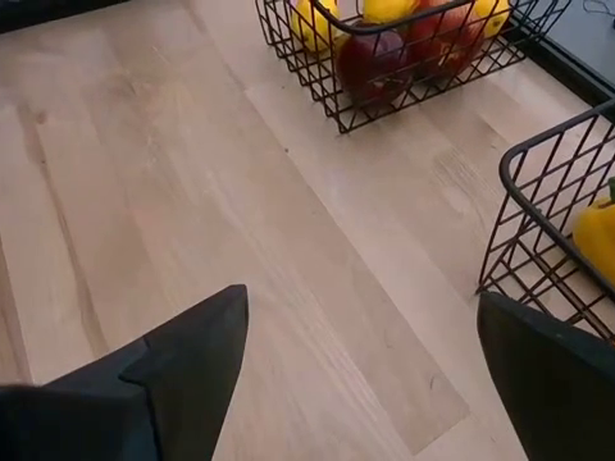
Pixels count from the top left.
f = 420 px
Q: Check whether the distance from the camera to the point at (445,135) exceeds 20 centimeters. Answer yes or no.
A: yes
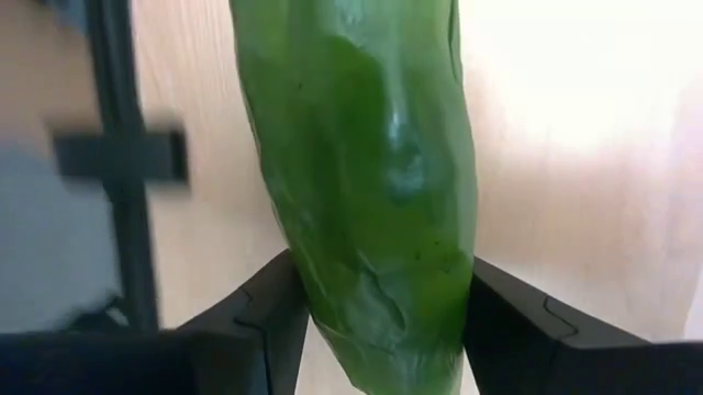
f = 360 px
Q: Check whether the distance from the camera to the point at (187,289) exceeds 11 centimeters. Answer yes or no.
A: yes
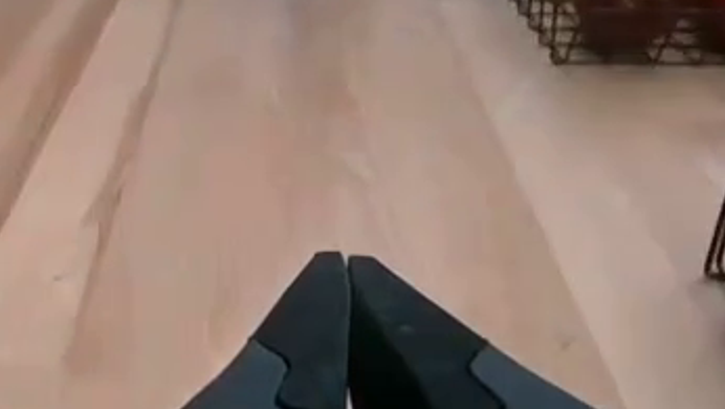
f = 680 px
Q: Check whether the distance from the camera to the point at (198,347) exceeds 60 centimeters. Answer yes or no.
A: no
